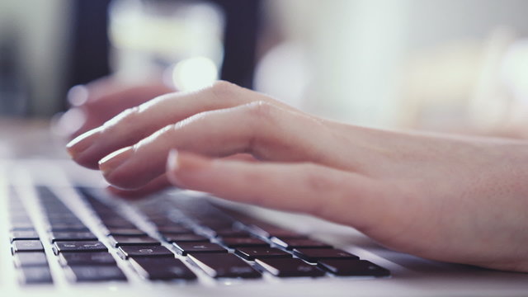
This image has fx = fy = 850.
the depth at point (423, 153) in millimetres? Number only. 258
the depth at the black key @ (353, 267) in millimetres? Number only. 225
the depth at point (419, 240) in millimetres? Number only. 238
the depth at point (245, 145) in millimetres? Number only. 237
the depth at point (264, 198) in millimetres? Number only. 210
